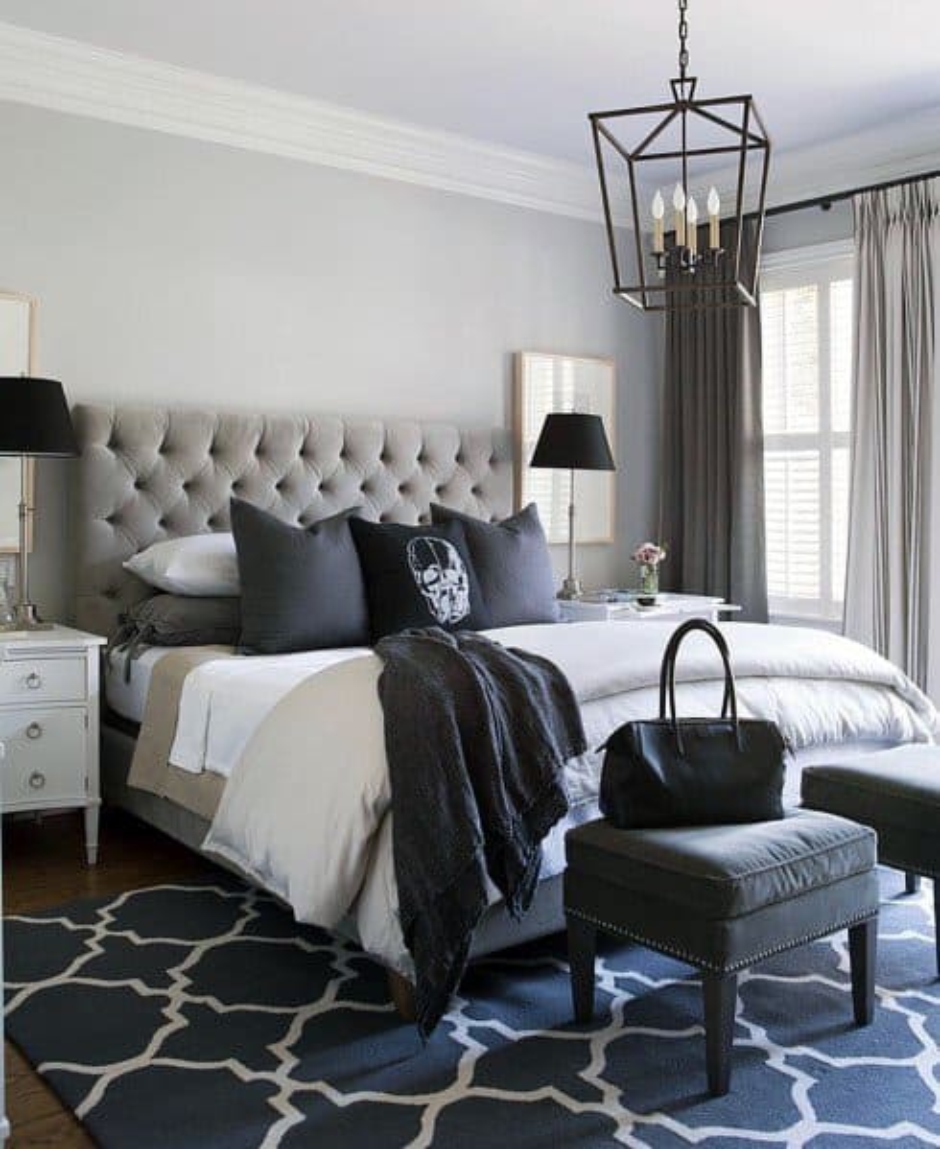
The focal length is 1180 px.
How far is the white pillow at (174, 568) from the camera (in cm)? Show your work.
Edge pixels: (122, 564), (238, 564)
True size: about 39.4 cm
Apparent size = 238 - 122 = 116 px
Depth = focal length * true size / apparent size = 1180 * 39.4 / 116 = 400.8 cm
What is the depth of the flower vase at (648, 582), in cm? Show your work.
Edge pixels: (650, 562), (647, 607)
True size: about 19.9 cm
Apparent size = sqrt((650 - 647)^2 + (607 - 562)^2) = 45 px
Depth = focal length * true size / apparent size = 1180 * 19.9 / 45 = 521.8 cm
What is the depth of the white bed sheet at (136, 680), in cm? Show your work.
Edge pixels: (139, 652), (139, 724)
True size: about 23.4 cm
Apparent size = 724 - 652 = 72 px
Depth = focal length * true size / apparent size = 1180 * 23.4 / 72 = 383.5 cm
